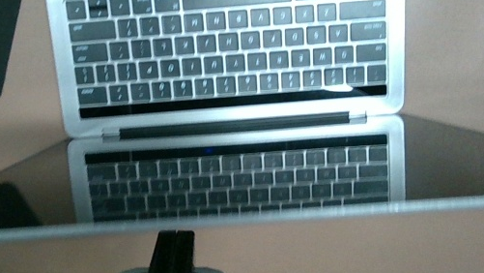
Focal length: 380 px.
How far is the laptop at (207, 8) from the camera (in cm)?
32.3
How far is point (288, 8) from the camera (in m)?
0.316
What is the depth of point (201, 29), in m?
0.319
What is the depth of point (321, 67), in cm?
32.5
